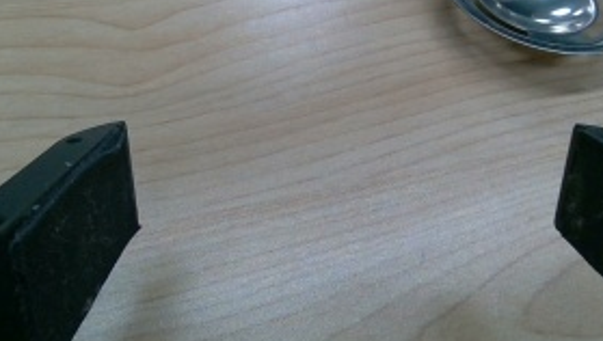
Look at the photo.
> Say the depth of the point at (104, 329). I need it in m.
roughly 0.107 m
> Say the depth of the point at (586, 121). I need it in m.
roughly 0.148 m
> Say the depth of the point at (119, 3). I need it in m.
roughly 0.162 m
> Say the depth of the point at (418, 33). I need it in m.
roughly 0.163 m
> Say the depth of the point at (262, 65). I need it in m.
roughly 0.151 m
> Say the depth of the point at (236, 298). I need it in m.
roughly 0.113 m
